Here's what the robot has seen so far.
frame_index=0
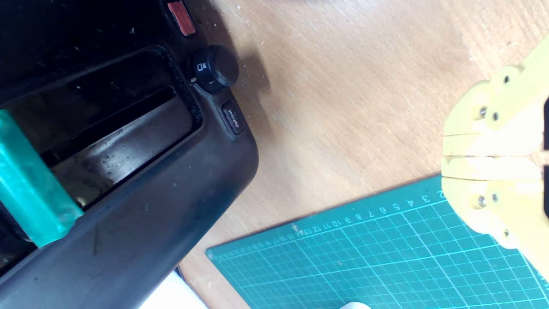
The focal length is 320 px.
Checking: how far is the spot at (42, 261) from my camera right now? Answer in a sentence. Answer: It's about 16 centimeters away.
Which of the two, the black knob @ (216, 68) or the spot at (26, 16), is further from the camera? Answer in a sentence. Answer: That's the black knob @ (216, 68).
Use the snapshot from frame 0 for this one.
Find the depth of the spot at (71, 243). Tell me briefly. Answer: Looks like 17 centimeters.
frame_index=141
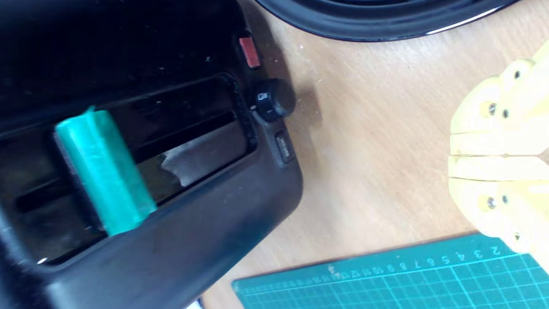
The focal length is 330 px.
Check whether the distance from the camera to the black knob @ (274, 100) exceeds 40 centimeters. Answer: No.
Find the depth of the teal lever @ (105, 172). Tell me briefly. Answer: Looks like 16 centimeters.
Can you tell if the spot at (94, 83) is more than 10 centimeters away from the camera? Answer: Yes.
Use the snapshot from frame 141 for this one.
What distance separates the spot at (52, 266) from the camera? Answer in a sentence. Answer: The depth is 16 centimeters.
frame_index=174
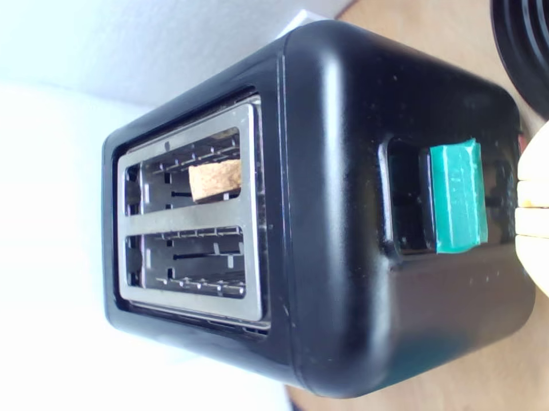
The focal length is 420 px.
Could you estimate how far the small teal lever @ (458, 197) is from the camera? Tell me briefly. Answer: 25 centimeters.
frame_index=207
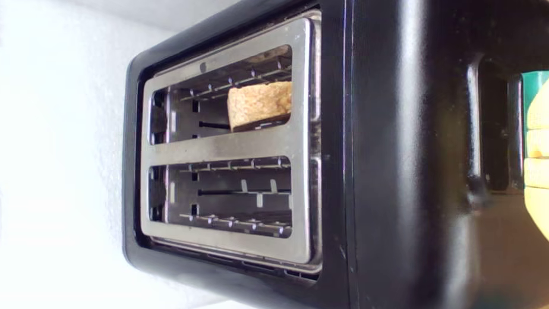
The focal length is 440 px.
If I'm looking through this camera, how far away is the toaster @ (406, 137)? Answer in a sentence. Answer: That's 22 centimeters.
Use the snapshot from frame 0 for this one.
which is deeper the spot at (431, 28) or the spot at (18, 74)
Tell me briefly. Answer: The spot at (431, 28), I'd say.
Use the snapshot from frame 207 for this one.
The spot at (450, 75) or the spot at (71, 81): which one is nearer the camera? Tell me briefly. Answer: The spot at (450, 75), I think.
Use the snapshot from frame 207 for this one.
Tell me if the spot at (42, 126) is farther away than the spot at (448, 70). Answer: Yes.
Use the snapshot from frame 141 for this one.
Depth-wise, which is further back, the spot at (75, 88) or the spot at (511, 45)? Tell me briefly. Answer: Looks like the spot at (511, 45).
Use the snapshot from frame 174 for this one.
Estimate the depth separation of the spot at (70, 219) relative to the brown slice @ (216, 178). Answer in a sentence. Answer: The spot at (70, 219) is farther by 28 centimeters.
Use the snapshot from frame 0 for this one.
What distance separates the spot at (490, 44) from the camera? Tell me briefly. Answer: Maybe 22 centimeters.
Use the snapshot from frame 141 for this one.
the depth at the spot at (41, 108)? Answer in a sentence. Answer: That's 17 centimeters.
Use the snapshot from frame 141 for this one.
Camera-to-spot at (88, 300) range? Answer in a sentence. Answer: I'd say 17 centimeters.
